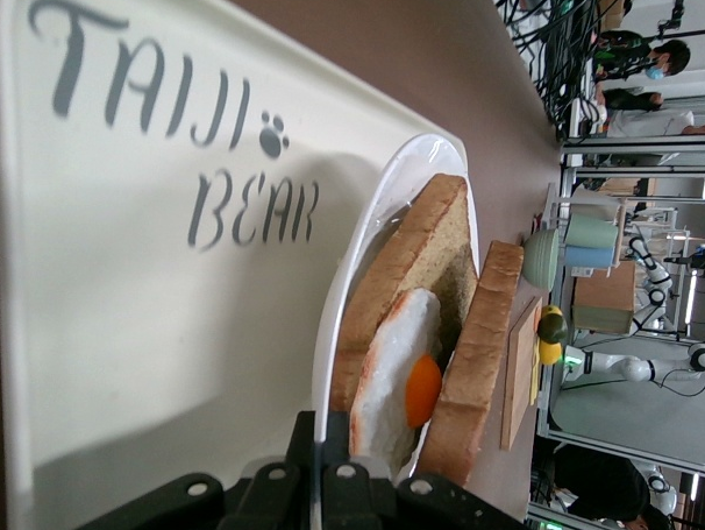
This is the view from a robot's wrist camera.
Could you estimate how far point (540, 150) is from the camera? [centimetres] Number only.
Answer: 93.5
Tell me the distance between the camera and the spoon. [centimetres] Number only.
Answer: No spoon in view.
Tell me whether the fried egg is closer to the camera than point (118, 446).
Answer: No.
